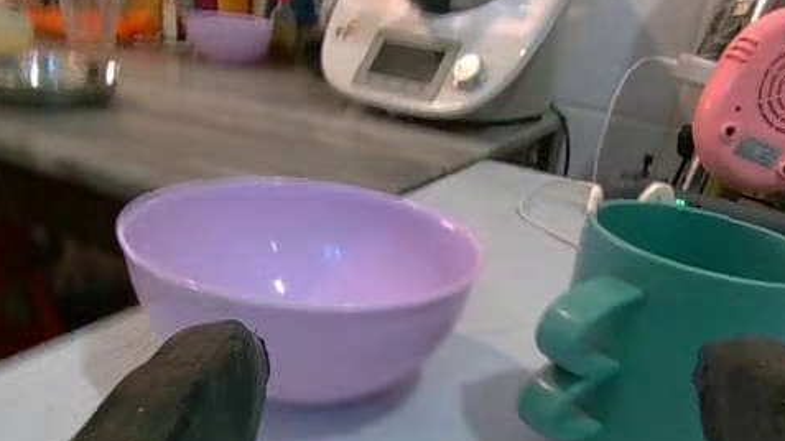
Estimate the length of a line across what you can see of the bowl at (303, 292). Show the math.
True size ≈ 11.5 cm
Endpoints: (130, 275), (463, 308)
Apparent size = √((463 − 130)² + (308 − 275)²) = 335 px
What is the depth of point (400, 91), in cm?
79.9
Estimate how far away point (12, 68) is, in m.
0.73
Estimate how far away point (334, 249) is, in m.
0.33
